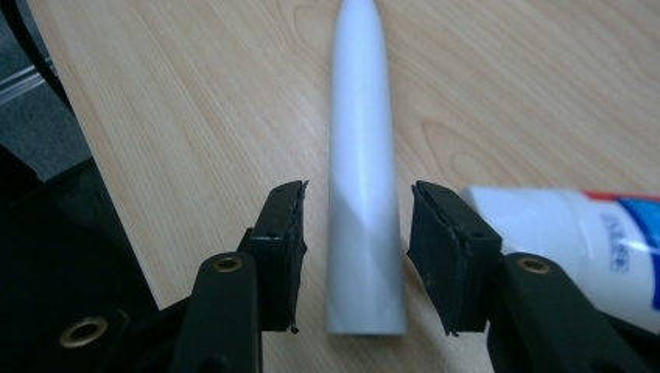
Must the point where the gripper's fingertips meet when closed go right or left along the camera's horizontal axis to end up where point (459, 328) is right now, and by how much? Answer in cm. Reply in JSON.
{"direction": "right", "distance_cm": 2.0}

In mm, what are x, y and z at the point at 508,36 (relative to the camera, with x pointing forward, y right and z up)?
(165, 88, 74)

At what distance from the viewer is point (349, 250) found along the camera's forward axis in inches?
4.56

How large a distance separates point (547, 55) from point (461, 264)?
0.460ft

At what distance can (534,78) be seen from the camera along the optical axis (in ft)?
0.505

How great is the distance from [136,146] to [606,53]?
0.223 metres

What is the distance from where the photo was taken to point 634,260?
0.279ft

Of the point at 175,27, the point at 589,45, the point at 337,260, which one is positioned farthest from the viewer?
the point at 175,27

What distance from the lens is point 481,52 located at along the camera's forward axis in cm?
16.2

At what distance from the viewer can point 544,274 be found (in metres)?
0.064

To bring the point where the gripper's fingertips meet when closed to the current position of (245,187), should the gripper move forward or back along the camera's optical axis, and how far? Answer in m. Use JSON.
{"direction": "forward", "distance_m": 0.031}

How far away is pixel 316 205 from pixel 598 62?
0.477ft

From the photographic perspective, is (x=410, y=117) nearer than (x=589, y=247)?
No

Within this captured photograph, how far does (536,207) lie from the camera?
9.3 centimetres

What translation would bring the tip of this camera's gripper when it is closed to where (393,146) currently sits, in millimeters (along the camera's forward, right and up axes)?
(26, 17, 25)

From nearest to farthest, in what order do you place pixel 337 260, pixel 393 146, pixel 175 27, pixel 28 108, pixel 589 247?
pixel 589 247 < pixel 337 260 < pixel 393 146 < pixel 175 27 < pixel 28 108

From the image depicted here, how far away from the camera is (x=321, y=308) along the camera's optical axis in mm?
122

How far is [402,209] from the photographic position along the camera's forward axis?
0.134 metres

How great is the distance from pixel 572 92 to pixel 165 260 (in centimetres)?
18.8

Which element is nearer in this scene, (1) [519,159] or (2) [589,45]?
(1) [519,159]

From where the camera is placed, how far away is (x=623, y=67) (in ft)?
0.499

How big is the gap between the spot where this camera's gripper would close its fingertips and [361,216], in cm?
0.8

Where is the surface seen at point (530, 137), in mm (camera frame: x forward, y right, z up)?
(142, 85, 21)

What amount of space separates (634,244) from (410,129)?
0.085 meters

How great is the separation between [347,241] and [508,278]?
60 millimetres

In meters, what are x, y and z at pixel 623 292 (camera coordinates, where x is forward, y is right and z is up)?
(0.085, 0.075, -0.027)

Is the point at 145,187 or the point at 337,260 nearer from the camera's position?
the point at 337,260
